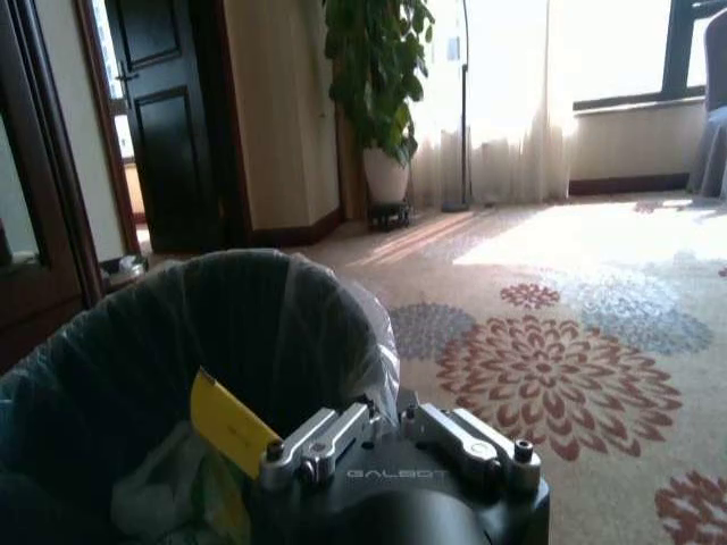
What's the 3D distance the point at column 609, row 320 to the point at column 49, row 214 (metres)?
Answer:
1.53 meters
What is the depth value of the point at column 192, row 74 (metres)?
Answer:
2.19 meters
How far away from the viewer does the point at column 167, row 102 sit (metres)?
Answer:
2.32 meters
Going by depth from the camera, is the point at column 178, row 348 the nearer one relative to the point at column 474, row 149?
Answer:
Yep
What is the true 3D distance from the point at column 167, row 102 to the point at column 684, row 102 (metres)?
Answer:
3.47 meters
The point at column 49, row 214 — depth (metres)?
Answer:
0.82 meters
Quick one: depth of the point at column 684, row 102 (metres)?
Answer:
2.54 meters
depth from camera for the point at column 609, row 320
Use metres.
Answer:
1.16 meters
